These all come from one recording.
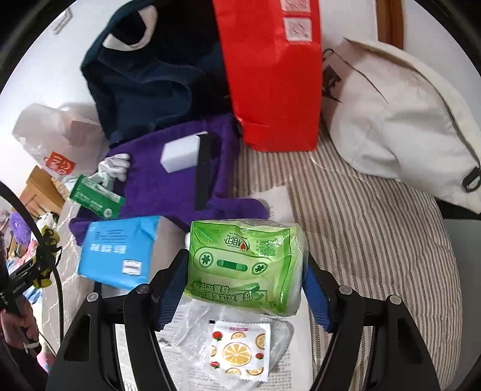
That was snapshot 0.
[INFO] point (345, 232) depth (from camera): 189 mm
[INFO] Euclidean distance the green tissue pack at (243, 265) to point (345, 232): 148 mm
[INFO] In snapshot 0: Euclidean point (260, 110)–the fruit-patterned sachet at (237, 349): 268 mm
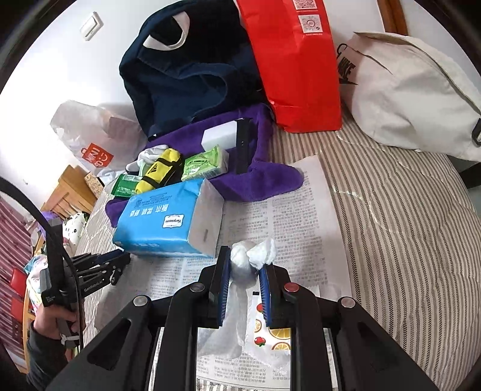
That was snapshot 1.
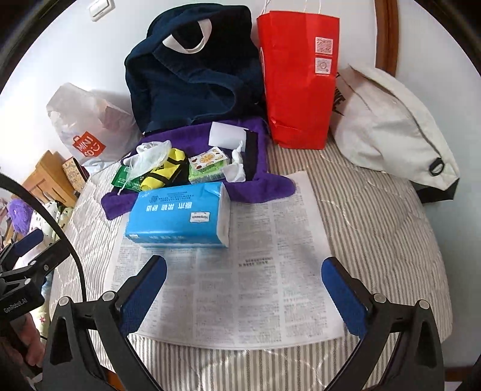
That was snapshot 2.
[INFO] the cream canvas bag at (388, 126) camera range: 211 mm
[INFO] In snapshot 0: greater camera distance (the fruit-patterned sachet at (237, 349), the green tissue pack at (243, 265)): the fruit-patterned sachet
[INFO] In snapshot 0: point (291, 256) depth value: 96 mm
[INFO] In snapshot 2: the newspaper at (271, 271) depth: 233 mm
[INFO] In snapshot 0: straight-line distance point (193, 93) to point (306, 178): 208 mm
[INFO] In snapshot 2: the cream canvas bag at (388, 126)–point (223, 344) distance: 396 mm
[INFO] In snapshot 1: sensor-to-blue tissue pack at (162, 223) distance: 190 mm
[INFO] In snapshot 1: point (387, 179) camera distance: 185 mm
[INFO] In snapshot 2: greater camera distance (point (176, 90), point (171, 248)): point (176, 90)
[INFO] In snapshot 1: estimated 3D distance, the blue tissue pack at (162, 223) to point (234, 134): 191 mm
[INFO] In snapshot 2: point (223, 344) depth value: 181 mm
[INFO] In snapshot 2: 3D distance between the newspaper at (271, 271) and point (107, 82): 707 mm
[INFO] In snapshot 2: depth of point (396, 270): 197 mm
